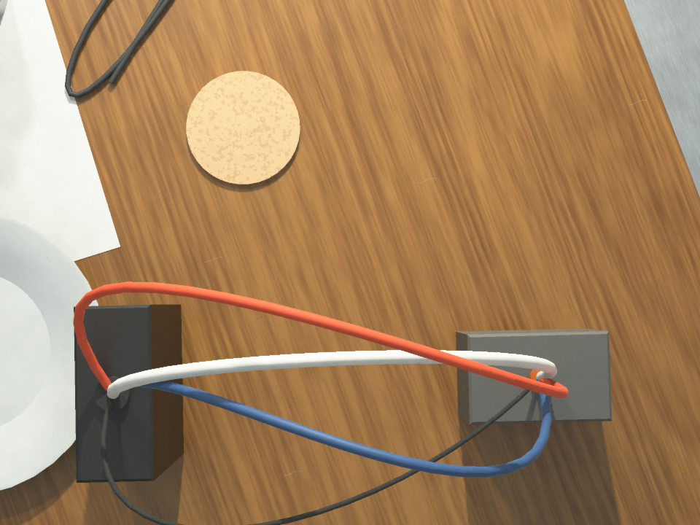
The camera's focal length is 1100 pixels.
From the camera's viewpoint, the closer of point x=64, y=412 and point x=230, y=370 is point x=230, y=370.
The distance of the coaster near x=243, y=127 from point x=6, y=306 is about 240 millimetres.
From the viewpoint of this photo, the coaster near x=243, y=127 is 896 millimetres away.
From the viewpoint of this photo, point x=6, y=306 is 890 millimetres away.
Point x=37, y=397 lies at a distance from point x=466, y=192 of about 385 millimetres.
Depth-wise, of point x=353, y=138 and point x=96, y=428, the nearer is point x=96, y=428.
